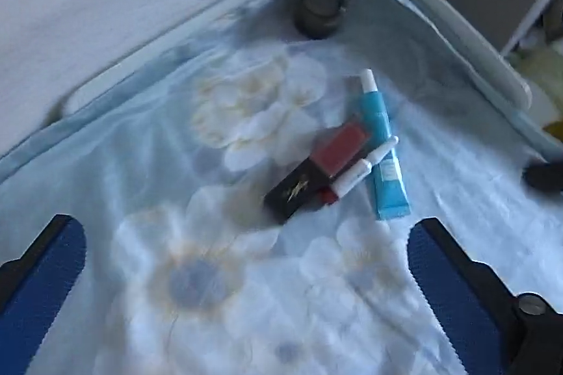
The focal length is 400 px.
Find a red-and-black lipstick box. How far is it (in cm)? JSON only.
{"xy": [329, 157], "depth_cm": 28.1}
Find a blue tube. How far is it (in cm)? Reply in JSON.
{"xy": [387, 181], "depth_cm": 28.1}
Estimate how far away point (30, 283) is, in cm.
7.7
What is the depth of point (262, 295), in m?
0.26
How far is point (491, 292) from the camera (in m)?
0.07
